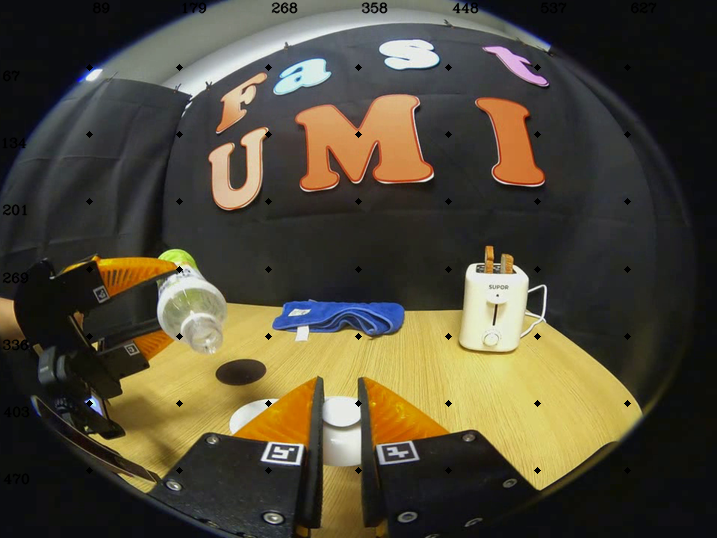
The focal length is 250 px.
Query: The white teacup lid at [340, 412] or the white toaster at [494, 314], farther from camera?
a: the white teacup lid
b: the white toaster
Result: b
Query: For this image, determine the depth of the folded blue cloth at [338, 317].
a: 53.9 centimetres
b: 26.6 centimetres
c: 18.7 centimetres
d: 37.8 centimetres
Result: a
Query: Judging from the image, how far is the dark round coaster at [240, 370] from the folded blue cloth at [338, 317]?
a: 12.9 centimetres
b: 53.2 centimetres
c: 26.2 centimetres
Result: c
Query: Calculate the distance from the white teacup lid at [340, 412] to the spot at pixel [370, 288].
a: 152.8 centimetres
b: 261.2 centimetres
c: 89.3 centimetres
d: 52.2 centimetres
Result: d
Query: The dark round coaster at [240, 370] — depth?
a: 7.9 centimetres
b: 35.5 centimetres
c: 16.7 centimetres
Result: b
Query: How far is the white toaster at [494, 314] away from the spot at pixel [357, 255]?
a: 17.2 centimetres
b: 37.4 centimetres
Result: b
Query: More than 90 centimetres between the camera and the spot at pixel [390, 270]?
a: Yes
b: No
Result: b
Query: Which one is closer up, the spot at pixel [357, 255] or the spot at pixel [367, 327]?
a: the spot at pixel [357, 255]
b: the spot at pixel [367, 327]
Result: b
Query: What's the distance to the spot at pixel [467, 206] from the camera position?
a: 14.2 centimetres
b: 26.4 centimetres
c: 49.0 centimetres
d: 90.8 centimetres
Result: c
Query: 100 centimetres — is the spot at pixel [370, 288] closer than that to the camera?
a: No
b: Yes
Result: b
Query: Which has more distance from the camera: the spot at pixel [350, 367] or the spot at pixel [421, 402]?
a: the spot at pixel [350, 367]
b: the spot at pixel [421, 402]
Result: a
